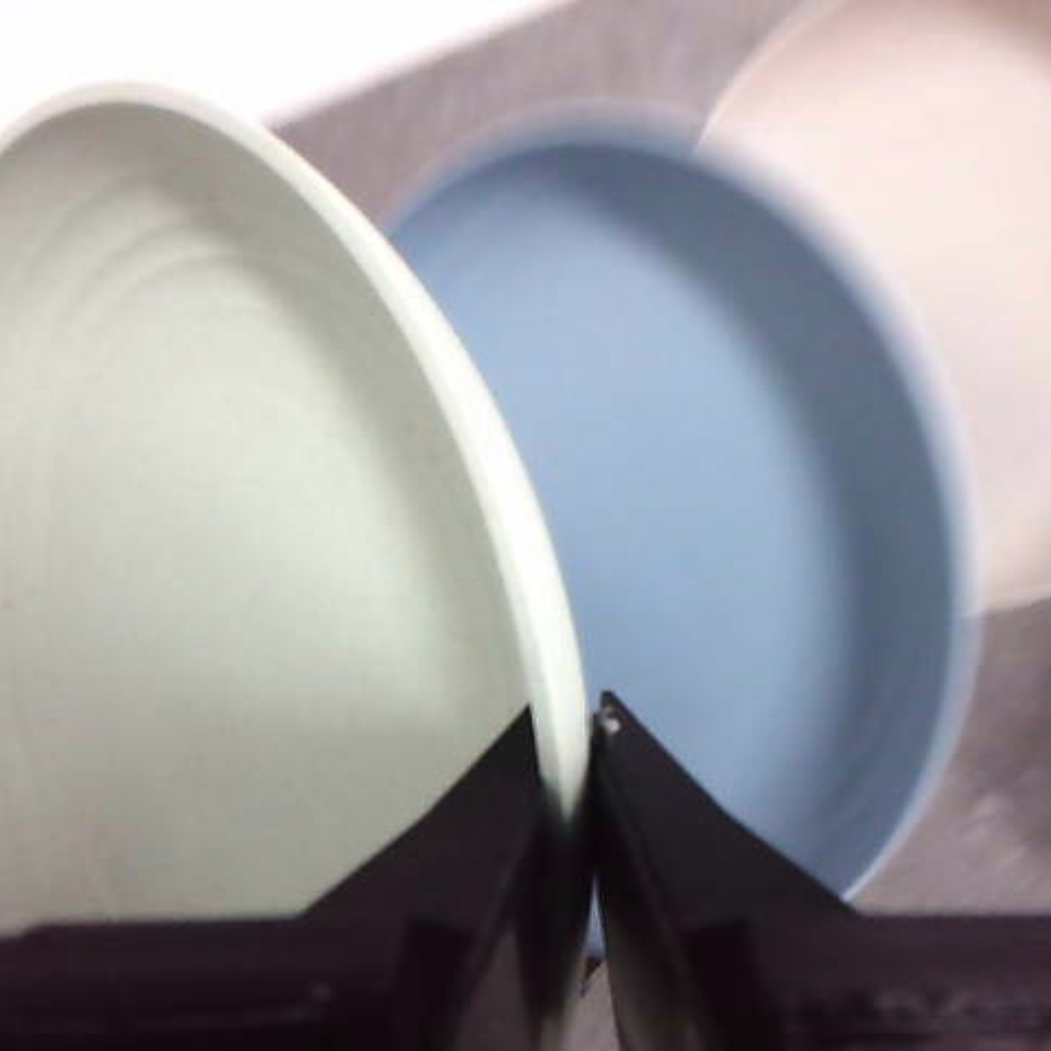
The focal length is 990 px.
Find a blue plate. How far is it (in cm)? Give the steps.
Pixel: (734, 502)
Opposite edges: (573, 126), (888, 851)
Span in pixels = sqrt((888 - 573)**2 + (851 - 126)**2) = 790 px
Real span ~ 17.2 cm
Distance from the camera = focal length * real span / span in pixels = 990 * 17.2 / 790 = 21.6 cm
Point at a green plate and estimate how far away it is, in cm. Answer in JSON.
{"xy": [187, 526], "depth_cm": 18.2}
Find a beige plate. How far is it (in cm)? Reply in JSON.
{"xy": [1017, 285], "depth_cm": 32.4}
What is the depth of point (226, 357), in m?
0.170
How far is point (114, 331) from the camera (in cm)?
18.4
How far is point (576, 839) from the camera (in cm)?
10.8
